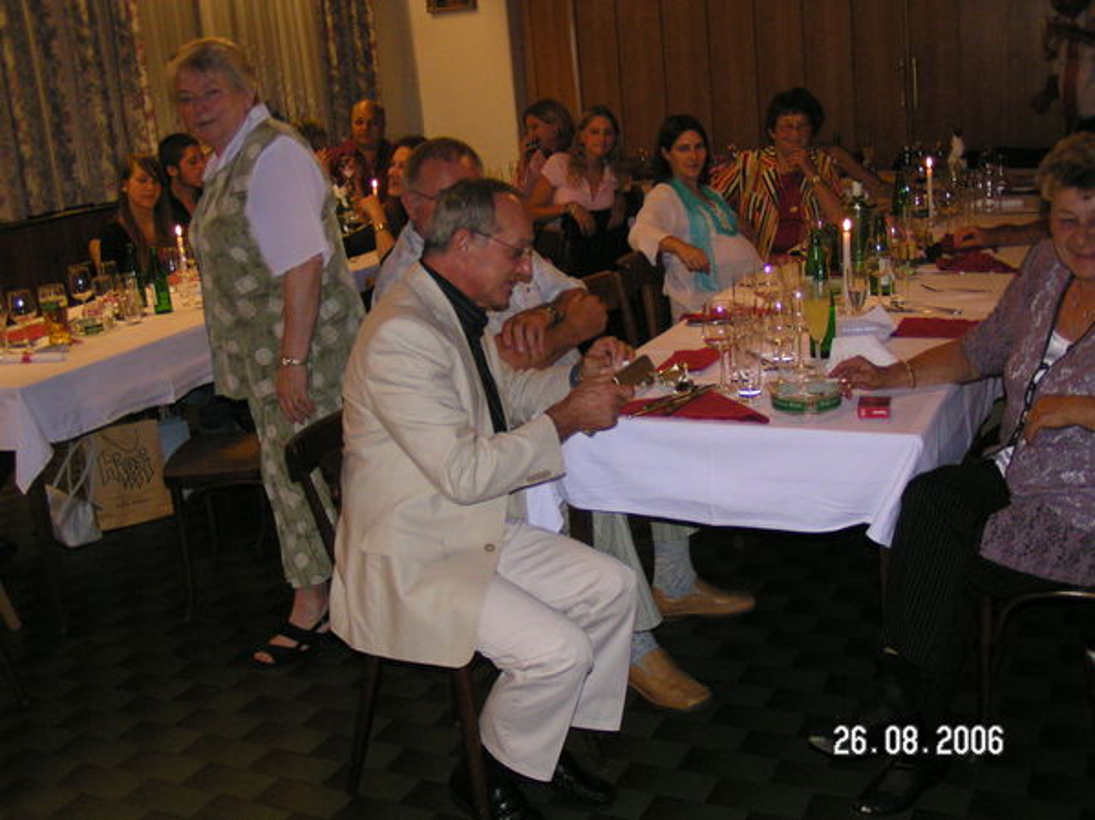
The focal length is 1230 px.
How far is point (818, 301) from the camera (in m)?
2.865
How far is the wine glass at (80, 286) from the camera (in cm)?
468.3
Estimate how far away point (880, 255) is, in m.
3.660
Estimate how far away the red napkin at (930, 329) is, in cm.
308.1
